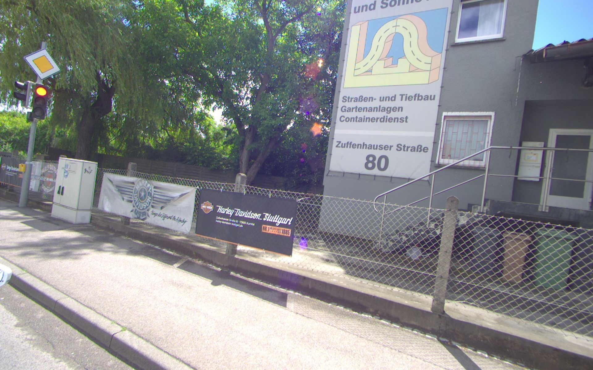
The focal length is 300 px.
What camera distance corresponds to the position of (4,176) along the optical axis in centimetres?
969

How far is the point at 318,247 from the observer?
7.28 meters

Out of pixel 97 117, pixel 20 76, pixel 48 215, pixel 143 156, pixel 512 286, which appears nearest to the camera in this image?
pixel 512 286

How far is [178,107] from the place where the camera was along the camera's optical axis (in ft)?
68.1

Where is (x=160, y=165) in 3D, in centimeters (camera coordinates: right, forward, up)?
(-865, 1921, 172)

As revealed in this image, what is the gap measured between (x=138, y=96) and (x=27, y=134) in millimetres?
24465

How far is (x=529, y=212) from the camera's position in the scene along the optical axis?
5913 mm

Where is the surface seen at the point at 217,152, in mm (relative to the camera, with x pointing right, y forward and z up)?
(-5350, 20289, 2649)

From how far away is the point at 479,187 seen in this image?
778cm

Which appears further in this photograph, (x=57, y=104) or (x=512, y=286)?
(x=57, y=104)

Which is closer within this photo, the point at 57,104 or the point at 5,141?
the point at 57,104

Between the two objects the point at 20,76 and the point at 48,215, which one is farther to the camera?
the point at 20,76

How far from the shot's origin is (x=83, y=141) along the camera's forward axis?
1861 cm

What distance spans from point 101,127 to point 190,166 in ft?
21.9

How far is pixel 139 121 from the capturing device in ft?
57.4

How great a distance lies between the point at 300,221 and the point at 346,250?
317 cm

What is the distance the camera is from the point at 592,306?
484cm

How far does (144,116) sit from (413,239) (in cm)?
1564

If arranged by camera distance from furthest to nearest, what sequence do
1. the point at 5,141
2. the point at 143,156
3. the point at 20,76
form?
the point at 5,141 → the point at 143,156 → the point at 20,76

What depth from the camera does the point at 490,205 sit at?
6.29 metres

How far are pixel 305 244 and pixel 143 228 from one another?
3.75 m

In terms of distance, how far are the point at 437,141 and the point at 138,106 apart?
1563cm

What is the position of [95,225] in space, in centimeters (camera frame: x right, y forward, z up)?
(-451, 679, -70)
